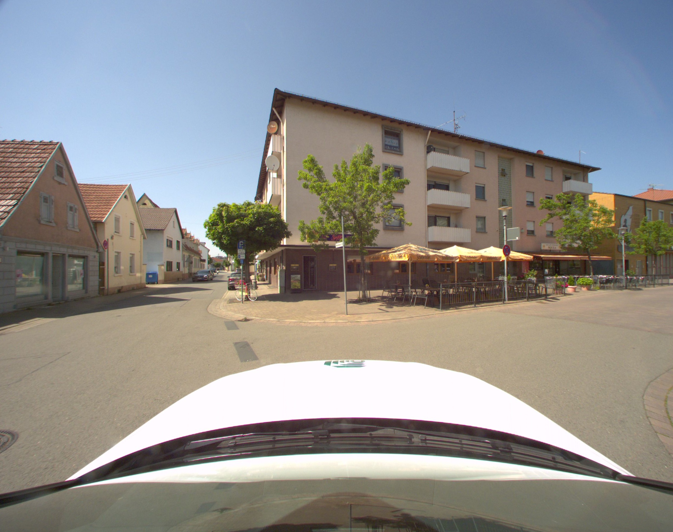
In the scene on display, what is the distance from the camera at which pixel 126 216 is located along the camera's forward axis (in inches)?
742

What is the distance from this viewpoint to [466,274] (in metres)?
21.0

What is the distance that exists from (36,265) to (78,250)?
107 inches

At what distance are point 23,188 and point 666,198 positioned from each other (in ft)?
224

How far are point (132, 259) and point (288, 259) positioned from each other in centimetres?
1404

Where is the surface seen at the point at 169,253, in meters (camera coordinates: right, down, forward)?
(-20.32, -1.29, 29.77)

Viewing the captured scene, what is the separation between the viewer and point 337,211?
399 inches

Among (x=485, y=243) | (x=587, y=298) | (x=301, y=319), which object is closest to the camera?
(x=301, y=319)

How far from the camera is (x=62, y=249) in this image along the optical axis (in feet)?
40.1

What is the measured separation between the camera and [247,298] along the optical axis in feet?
43.5

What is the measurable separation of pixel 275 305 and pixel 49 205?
11063 mm

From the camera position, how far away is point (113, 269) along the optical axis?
1719 cm

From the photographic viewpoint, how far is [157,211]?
3054cm

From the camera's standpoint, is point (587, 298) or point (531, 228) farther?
point (531, 228)

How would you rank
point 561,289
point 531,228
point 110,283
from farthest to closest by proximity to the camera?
1. point 531,228
2. point 110,283
3. point 561,289

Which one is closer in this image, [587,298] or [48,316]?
[48,316]

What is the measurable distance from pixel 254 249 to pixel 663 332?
13553 millimetres

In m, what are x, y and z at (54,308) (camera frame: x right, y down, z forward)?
(-12.22, 1.84, 10.73)

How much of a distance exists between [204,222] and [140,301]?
18.4 ft

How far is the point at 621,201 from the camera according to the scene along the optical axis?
1178 inches

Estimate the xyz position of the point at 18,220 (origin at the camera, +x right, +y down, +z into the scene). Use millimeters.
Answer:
(-12553, -1705, 9783)

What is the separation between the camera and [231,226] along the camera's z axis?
1143 cm

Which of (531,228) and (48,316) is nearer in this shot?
(48,316)
